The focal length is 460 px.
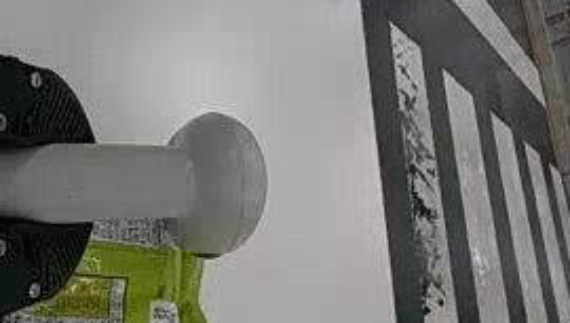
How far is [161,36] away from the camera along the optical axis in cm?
35.5

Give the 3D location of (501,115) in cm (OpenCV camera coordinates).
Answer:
(188.5, -40.4, 427.8)

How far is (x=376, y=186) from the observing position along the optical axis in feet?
1.82

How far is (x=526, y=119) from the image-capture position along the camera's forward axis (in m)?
5.05

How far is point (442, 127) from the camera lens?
304.3cm

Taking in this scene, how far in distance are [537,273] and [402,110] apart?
2.28m

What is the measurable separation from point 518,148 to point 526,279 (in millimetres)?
1295

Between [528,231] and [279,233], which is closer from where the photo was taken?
[279,233]

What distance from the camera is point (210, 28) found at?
40.2 centimetres

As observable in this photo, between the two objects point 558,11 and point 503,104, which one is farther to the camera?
point 558,11

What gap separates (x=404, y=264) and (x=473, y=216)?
1.13m

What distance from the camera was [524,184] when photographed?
430.8 cm

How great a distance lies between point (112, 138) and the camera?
0.30 m

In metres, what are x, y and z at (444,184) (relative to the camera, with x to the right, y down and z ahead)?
(0.934, 0.142, 2.835)

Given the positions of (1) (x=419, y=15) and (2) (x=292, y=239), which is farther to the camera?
(1) (x=419, y=15)

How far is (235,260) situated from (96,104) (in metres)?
0.16

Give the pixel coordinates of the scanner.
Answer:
[220,184]

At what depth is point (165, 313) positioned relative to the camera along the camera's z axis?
249mm
